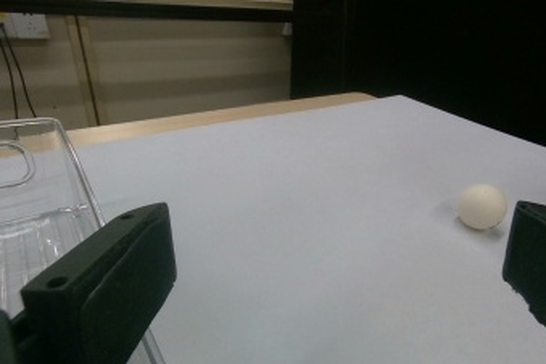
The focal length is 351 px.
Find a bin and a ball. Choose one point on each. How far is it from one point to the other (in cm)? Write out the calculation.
Bin: at (10, 210), depth ≈ 25.1 cm
Ball: at (480, 206), depth ≈ 28.8 cm
Gap in the image plane ≈ 35.9 cm
Depth gap = 28.8 - 25.1 = 3.7 cm
Distance = √(gap in the image plane² + depth gap²) = √(35.9² + 3.7²) = 36.1 cm
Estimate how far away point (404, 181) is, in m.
0.37
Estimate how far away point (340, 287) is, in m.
0.23
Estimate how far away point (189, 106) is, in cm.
159.1
